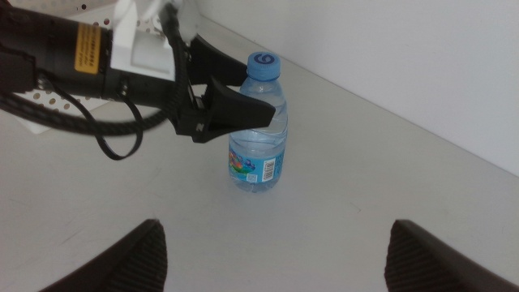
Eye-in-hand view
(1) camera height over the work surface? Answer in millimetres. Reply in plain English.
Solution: The lens's height over the work surface is 327 mm.
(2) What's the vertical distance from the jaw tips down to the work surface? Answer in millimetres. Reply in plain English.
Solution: The tool tip's height over the work surface is 225 mm.
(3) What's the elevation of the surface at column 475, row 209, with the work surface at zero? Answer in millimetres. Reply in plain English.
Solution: Relative to the work surface, the height of the surface at column 475, row 209 is 0 mm.
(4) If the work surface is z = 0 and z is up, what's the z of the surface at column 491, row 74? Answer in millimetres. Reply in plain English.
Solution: The surface at column 491, row 74 is 118 mm above the work surface.
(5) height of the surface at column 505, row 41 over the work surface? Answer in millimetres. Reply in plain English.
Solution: The surface at column 505, row 41 is 161 mm above the work surface.
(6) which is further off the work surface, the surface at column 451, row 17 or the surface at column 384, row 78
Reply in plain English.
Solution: The one that's higher is the surface at column 451, row 17.
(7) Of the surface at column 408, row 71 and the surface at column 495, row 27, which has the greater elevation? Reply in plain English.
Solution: Of the surface at column 408, row 71 and the surface at column 495, row 27, the surface at column 495, row 27 is higher.
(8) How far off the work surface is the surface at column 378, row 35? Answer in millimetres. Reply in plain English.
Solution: The surface at column 378, row 35 is 111 mm above the work surface.
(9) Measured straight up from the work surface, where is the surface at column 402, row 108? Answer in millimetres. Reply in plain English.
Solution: Relative to the work surface, the height of the surface at column 402, row 108 is 18 mm.
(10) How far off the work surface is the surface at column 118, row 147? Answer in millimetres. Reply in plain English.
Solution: Relative to the work surface, the height of the surface at column 118, row 147 is 0 mm.
